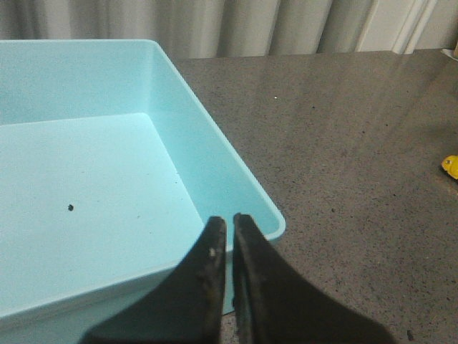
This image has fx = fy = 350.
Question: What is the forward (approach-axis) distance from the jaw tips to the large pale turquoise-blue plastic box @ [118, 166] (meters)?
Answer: 0.258 m

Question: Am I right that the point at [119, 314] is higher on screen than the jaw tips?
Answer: No

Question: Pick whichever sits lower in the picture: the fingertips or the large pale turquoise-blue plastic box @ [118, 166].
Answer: The fingertips

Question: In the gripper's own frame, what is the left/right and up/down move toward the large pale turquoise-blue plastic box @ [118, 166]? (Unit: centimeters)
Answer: Left 11.6 cm; down 7.1 cm

